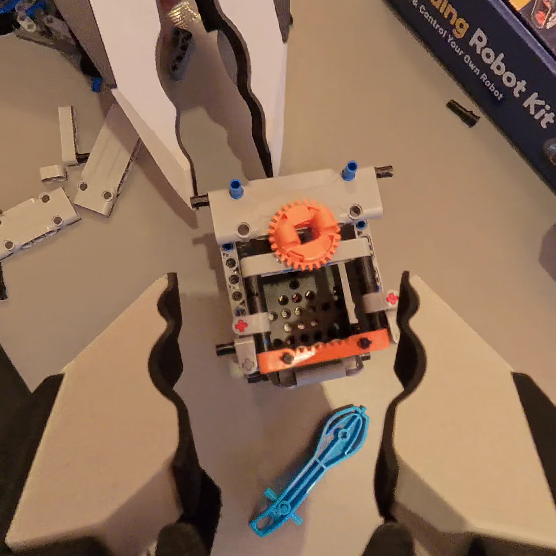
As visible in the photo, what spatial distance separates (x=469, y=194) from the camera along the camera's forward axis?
28.5 centimetres

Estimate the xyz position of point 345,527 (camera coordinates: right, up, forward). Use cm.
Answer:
(4.3, -15.5, 24.0)

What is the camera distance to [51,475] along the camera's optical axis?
0.066 metres

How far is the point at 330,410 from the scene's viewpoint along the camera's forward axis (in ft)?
0.833

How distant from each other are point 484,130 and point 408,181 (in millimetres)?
67

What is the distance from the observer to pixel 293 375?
0.185 metres

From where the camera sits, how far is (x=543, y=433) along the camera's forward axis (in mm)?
72

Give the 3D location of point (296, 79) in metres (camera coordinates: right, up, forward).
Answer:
(0.014, 0.135, 0.297)

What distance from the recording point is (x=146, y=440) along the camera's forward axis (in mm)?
72

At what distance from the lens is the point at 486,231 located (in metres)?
0.280

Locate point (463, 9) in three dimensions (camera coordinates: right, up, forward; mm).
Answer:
(114, 161, 262)

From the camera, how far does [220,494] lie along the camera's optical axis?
0.793 ft

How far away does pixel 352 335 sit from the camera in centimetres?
16.9

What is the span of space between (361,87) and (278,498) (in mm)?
275

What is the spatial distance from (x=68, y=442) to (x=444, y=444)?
0.219 ft

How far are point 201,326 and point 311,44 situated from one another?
210 mm

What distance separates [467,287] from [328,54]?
18.8cm
